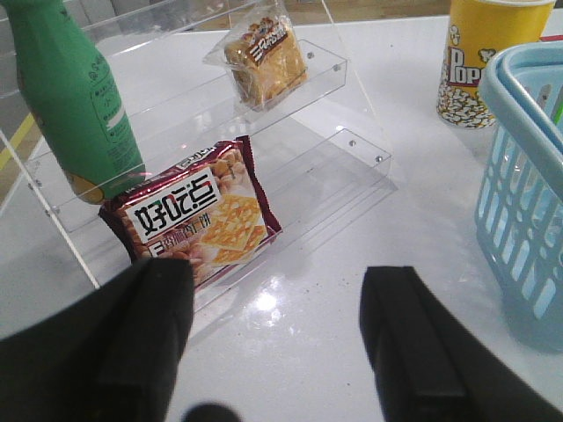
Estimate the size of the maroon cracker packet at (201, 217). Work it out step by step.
True size ≈ 13.6 cm
Edge pixels: (130, 256), (260, 186)
Size in the image = sqrt((260 - 130)^2 + (256 - 186)^2) = 148 px
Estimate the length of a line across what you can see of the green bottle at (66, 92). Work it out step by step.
True size ≈ 6.2 cm
Edge pixels: (32, 110), (110, 71)
Size in the image = sqrt((110 - 32)^2 + (110 - 71)^2) = 87 px
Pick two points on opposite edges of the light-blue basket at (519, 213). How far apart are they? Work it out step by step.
True size ≈ 25.3 cm
Edge pixels: (519, 46), (519, 338)
Size in the image = 338 - 46 = 292 px
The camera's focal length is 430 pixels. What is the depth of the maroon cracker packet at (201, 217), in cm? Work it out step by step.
Depth = focal length * true size / size in the image = 430 * 13.6 / 148 = 39.5 cm
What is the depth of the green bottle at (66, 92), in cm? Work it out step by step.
Depth = focal length * true size / size in the image = 430 * 6.2 / 87 = 30.6 cm
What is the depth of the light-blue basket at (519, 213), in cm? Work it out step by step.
Depth = focal length * true size / size in the image = 430 * 25.3 / 292 = 37.3 cm
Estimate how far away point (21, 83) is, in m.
0.311
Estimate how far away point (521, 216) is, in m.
0.368
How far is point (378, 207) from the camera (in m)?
0.503
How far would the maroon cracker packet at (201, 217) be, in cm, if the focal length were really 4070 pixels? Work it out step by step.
Depth = focal length * true size / size in the image = 4070 * 13.6 / 148 = 374.0 cm
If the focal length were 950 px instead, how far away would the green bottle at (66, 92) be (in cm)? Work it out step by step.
Depth = focal length * true size / size in the image = 950 * 6.2 / 87 = 67.7 cm
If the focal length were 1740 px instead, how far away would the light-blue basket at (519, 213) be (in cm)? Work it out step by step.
Depth = focal length * true size / size in the image = 1740 * 25.3 / 292 = 150.8 cm
